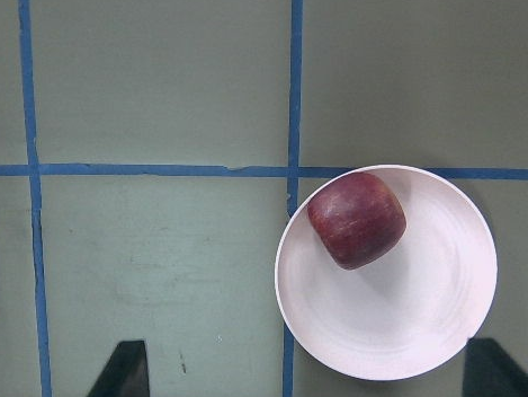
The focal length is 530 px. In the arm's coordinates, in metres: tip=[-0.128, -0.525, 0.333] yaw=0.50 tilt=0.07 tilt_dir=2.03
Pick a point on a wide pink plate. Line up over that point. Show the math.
Wide pink plate: at (391, 318)
Spot straight below the gripper: (287, 221)
Error right in the picture: about 0.096 m
Error up in the picture: about -0.098 m
Picture right, in the arm's axes = (cos(yaw), sin(yaw)) = (cos(0.50), sin(0.50)) = (0.878, 0.479)
Picture up, in the arm's axes = (-sin(yaw), cos(yaw)) = (-0.479, 0.878)
Move = error right * picture right + error up * picture up = 0.096 * (0.878, 0.479) + (-0.098) * (-0.479, 0.878) = (0.131, -0.040) m
Goal = tip + move = (-0.128, -0.525) + (0.131, -0.040) = (0.003, -0.565) m
Distance to move = sqrt(0.131^2 + (-0.040)^2) = 0.137 m
Lined up before moving (within 0.02 m)? 0.137 >= 0.02, so no
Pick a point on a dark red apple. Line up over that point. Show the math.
Dark red apple: at (356, 217)
Spot straight below the gripper: (287, 221)
Error right in the picture: about 0.052 m
Error up in the picture: about 0.009 m
Picture right, in the arm's axes = (cos(yaw), sin(yaw)) = (cos(0.50), sin(0.50)) = (0.878, 0.479)
Picture up, in the arm's axes = (-sin(yaw), cos(yaw)) = (-0.479, 0.878)
Move = error right * picture right + error up * picture up = 0.052 * (0.878, 0.479) + 0.009 * (-0.479, 0.878) = (0.041, 0.033) m
Goal = tip + move = (-0.128, -0.525) + (0.041, 0.033) = (-0.087, -0.492) m
Distance to move = sqrt(0.041^2 + 0.033^2) = 0.053 m
Lined up before moving (within 0.02 m)? 0.053 >= 0.02, so no
